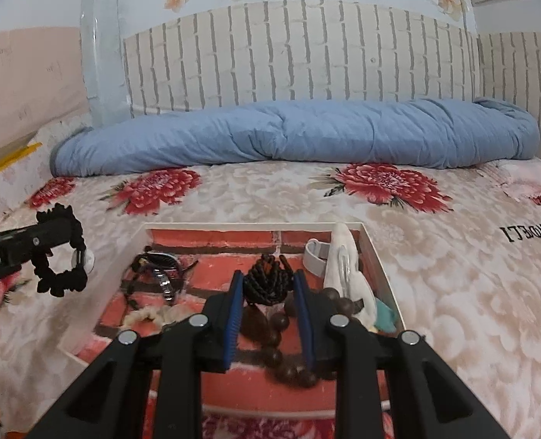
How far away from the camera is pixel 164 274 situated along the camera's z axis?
249mm

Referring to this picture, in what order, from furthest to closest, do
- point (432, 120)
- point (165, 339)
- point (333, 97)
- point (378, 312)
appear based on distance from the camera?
point (333, 97)
point (432, 120)
point (378, 312)
point (165, 339)

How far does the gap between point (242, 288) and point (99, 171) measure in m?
0.86

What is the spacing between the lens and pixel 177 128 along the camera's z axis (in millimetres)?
653

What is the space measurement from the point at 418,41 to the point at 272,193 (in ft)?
3.39

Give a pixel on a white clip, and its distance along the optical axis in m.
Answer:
(344, 265), 0.227 m

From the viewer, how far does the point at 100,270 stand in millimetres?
289

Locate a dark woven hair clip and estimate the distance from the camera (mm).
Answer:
[267, 284], 118 mm

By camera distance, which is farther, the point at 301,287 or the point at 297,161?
the point at 297,161

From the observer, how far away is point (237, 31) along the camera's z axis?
78.0 centimetres

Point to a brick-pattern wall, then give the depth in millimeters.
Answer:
[298,53], 819 millimeters

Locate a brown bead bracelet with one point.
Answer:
(286, 369)

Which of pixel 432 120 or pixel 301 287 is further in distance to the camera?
pixel 432 120

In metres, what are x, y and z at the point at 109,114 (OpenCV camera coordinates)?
(-0.866, -0.563, 0.975)

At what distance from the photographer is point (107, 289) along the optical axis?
0.24 meters

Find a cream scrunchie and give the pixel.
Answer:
(147,314)

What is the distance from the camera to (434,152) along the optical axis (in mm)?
535

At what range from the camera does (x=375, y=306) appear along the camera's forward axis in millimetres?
188

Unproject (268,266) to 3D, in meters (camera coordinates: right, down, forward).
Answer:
(-0.001, 0.025, 0.127)

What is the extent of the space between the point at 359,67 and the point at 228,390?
1115 mm

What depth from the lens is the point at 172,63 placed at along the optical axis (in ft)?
2.83

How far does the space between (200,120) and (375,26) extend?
0.86m
